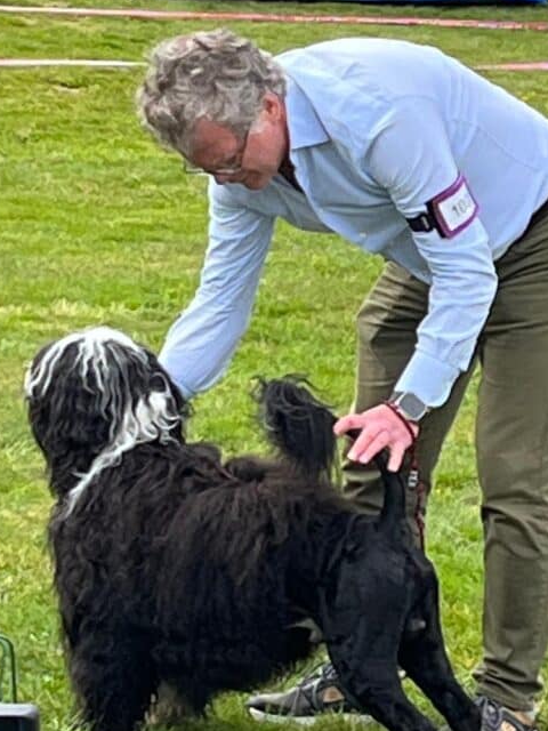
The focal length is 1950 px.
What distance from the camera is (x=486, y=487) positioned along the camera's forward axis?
4419 mm

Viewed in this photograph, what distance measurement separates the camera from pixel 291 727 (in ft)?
15.1

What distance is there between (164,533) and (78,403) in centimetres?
34

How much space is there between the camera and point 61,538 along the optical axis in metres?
4.33

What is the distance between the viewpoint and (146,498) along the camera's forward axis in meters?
4.20

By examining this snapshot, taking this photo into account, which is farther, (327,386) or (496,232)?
(327,386)

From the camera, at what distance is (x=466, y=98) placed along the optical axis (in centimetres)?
407

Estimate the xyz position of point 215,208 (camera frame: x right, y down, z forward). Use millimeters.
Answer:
(-132, -353, 4383)

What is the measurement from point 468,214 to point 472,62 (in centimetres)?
1189

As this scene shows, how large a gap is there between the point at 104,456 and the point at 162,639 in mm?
421

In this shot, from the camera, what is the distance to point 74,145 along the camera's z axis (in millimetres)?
12130

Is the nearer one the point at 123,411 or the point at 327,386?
the point at 123,411

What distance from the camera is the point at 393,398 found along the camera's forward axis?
395 centimetres

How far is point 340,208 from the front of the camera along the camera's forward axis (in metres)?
4.00

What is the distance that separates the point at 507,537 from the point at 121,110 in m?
9.13

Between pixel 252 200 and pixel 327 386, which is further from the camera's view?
pixel 327 386

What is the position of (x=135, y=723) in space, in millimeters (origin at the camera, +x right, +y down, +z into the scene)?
(-315, 813, 4403)

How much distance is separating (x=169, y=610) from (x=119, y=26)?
12.3m

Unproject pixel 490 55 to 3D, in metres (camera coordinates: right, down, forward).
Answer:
(1.75, -2.50, 15.77)

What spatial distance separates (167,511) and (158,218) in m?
6.23

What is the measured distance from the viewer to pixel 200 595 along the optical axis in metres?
4.14
